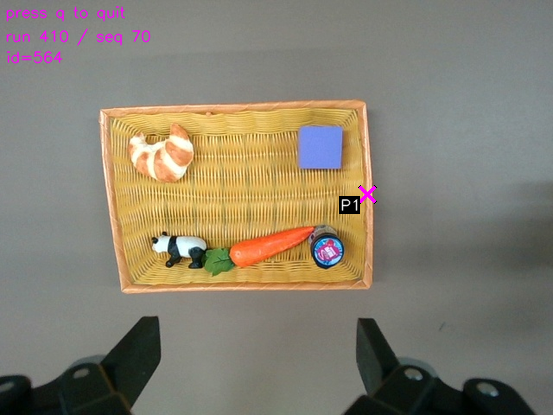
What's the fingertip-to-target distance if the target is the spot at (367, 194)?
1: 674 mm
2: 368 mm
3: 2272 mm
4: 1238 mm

2

